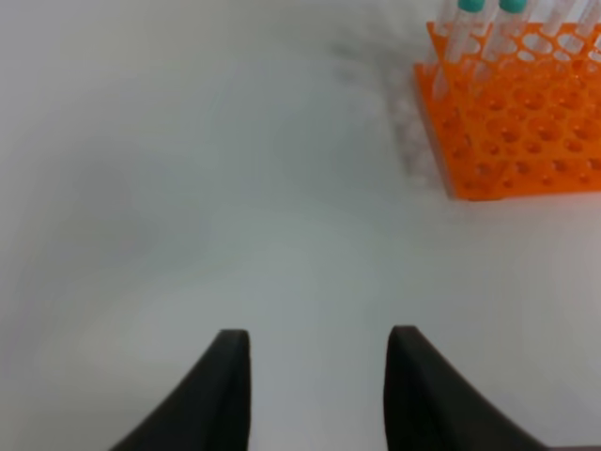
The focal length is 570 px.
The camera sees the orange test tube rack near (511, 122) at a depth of 49.2 centimetres.
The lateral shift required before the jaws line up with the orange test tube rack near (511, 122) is 17.5 centimetres right.
